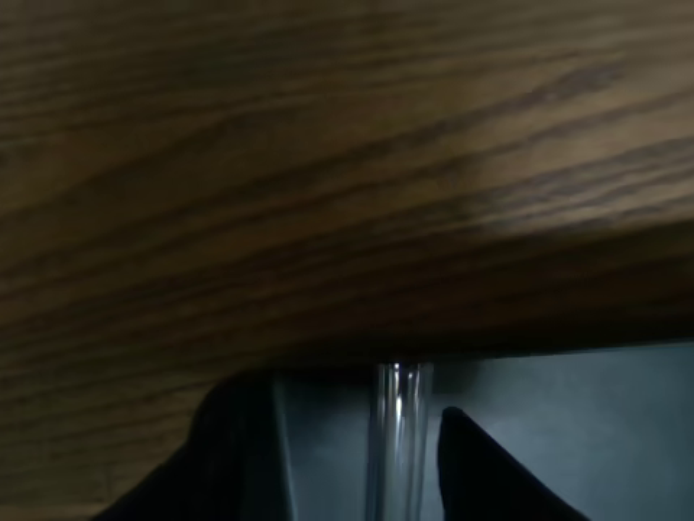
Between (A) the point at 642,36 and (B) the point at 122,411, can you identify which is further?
(B) the point at 122,411

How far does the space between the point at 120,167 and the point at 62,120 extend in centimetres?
2.4

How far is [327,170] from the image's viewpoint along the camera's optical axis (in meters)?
0.141

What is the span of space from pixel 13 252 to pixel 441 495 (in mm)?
160

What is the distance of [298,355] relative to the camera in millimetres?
147

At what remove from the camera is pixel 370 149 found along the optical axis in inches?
5.49

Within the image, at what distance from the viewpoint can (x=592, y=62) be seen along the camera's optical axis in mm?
133

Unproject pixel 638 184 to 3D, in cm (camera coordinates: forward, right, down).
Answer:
(13.4, 8.3, -2.2)

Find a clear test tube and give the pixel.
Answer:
(396,434)

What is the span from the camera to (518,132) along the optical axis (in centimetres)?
13.6

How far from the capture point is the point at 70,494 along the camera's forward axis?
0.159 m

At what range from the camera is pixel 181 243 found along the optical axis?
0.483ft

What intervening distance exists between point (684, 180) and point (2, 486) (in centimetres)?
24.2

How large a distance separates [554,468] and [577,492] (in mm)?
10

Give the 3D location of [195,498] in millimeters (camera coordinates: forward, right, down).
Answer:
(83, -27, 43)

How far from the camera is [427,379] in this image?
0.143 meters
